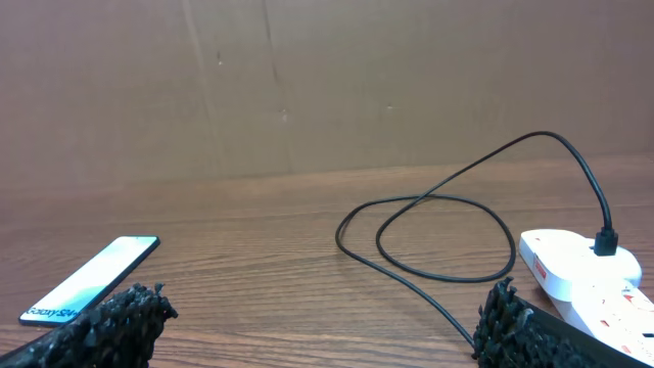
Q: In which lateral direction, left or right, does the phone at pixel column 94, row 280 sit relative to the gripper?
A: left
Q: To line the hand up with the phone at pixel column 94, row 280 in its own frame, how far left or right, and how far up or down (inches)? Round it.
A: 11 to the left, 8 down
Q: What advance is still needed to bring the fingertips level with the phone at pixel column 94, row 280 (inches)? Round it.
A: 10
